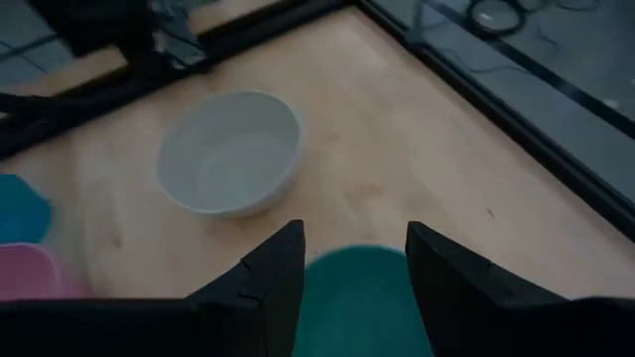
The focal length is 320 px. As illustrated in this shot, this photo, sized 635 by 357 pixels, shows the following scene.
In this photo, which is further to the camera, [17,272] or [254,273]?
[17,272]

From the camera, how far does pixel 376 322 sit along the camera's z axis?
30.1cm

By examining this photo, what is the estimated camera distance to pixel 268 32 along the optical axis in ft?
1.884

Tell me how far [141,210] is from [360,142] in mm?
301

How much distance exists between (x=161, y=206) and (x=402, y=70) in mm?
396

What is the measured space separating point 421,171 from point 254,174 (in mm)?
210

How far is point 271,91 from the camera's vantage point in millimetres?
506

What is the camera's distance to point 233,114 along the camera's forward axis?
1.416ft

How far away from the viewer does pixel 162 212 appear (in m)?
0.413

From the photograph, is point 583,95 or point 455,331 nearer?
point 455,331

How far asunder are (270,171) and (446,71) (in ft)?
0.947

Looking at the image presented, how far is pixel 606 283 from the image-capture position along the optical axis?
12.13 inches

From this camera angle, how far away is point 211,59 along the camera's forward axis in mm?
549

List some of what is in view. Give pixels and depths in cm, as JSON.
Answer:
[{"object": "teal bowl", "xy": [357, 298], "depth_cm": 30.7}, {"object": "white-grey bowl", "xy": [230, 153], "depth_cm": 44.7}]

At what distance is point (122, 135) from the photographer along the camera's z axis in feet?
1.631

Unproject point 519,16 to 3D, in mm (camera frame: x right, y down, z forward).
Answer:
(1076, -879, 1720)

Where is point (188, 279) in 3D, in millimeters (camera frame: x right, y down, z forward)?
(-148, 112, 362)

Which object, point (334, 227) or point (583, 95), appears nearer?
point (334, 227)
